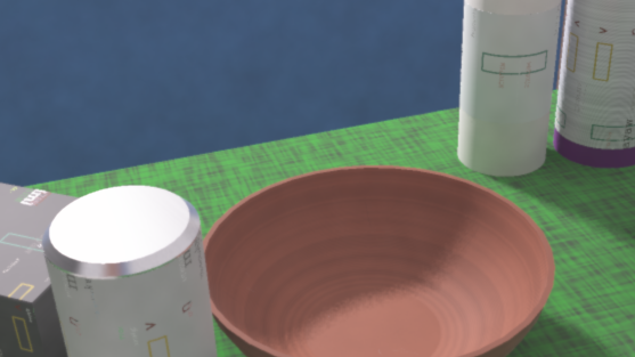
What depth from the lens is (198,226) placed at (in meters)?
0.38

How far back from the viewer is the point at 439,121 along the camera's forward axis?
71.2 centimetres

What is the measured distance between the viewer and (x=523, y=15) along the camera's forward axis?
1.904ft

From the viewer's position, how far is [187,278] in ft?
1.24

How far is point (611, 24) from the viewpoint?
593 mm

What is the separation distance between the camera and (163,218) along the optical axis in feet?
1.26

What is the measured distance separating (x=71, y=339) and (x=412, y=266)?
220 mm

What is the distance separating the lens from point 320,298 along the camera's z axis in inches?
20.61

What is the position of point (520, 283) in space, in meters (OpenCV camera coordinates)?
(0.105, 0.054, 0.486)

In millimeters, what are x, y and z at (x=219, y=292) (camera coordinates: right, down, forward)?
(-51, 59, 480)

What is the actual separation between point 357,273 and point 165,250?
0.20 metres

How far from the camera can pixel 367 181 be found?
550mm

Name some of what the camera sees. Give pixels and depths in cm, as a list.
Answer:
- bowl (376, 281): 53.5 cm
- can (138, 329): 37.1 cm
